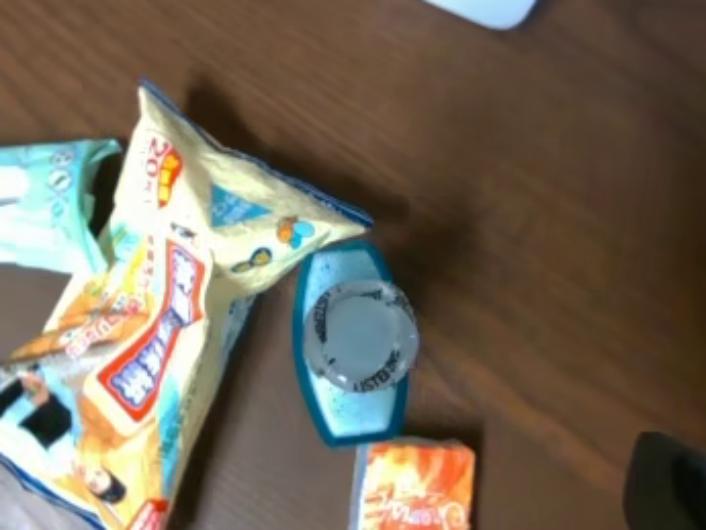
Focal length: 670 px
Between point (326, 31) and point (46, 459), the more distant from the lens is point (326, 31).
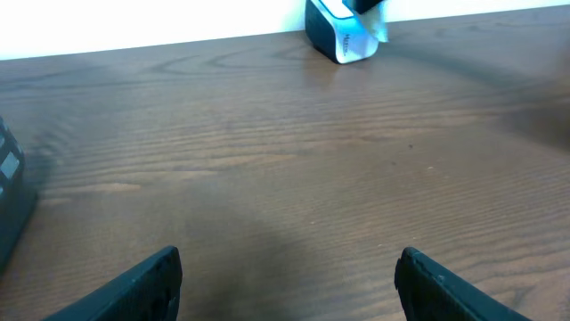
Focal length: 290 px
Between point (287, 176) and point (495, 109), the more distant from the lens is point (495, 109).
